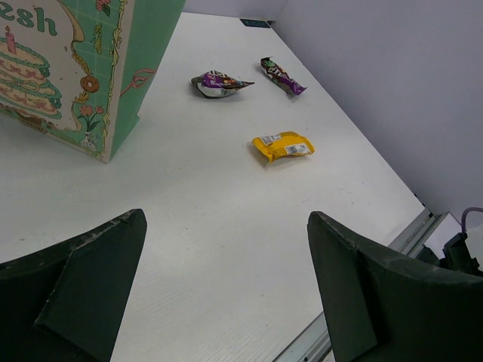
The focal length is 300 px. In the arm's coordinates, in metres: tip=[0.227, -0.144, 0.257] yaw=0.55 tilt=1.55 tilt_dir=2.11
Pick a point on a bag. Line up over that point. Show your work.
Bag: at (79, 60)
Spot straight below the gripper: (135, 322)
Error right in the image: about -0.127 m
Error up in the image: about 0.204 m
Image right, in the arm's axes = (cos(yaw), sin(yaw)) = (cos(0.55), sin(0.55)) = (0.853, 0.523)
Image up, in the arm's axes = (-sin(yaw), cos(yaw)) = (-0.523, 0.853)
Move = error right * image right + error up * image up = -0.127 * (0.853, 0.523) + 0.204 * (-0.523, 0.853) = (-0.215, 0.108) m
Goal = tip + move = (0.227, -0.144) + (-0.215, 0.108) = (0.012, -0.036) m
Distance to move = sqrt((-0.215)^2 + 0.108^2) = 0.241 m
Lined up before the move (within 0.02 m)? 0.241 >= 0.02, so no
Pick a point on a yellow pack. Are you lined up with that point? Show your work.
Yellow pack: at (285, 143)
Spot straight below the gripper: (135, 322)
Error right in the image: about 0.202 m
Error up in the image: about 0.325 m
Image right, in the arm's axes = (cos(yaw), sin(yaw)) = (cos(0.55), sin(0.55)) = (0.853, 0.523)
Image up, in the arm's axes = (-sin(yaw), cos(yaw)) = (-0.523, 0.853)
Move = error right * image right + error up * image up = 0.202 * (0.853, 0.523) + 0.325 * (-0.523, 0.853) = (0.002, 0.383) m
Goal = tip + move = (0.227, -0.144) + (0.002, 0.383) = (0.229, 0.239) m
Distance to move = sqrt(0.002^2 + 0.383^2) = 0.383 m
Lined up (within 0.02 m)? 0.383 >= 0.02, so no
